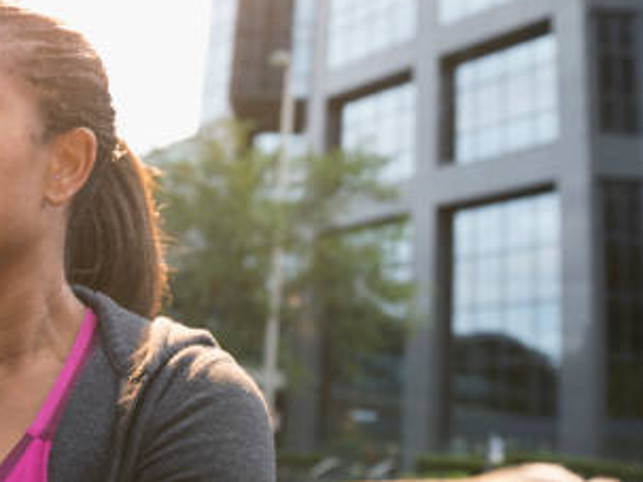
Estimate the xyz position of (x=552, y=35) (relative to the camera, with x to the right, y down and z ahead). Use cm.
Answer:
(930, -833, 3272)

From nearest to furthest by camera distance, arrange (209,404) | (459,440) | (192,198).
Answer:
(209,404)
(192,198)
(459,440)

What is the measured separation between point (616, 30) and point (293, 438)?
21.8 m

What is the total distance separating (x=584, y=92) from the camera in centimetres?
3116

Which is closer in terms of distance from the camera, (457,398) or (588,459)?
(588,459)

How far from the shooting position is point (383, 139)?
123 ft

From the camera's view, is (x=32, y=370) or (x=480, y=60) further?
(x=480, y=60)

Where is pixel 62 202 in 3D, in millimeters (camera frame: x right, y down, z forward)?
(-572, -84, 1712)

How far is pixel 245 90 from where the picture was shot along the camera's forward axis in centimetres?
5058

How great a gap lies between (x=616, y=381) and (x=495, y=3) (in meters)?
16.3

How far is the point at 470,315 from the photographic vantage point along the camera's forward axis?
32456 millimetres

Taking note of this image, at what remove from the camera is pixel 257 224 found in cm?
1929

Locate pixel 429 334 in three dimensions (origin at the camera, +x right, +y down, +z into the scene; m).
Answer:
(4.32, 3.78, 32.39)

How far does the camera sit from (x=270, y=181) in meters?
21.4

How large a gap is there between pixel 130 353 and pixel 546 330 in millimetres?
30058

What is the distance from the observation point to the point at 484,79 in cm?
3483

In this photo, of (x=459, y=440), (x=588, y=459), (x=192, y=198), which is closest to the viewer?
(x=192, y=198)

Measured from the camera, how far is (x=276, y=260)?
20.4 metres

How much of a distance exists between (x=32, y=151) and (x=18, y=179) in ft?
0.25

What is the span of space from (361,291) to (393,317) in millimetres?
1371

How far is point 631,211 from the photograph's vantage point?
101 feet

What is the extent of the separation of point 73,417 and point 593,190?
1215 inches

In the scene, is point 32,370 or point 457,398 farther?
point 457,398
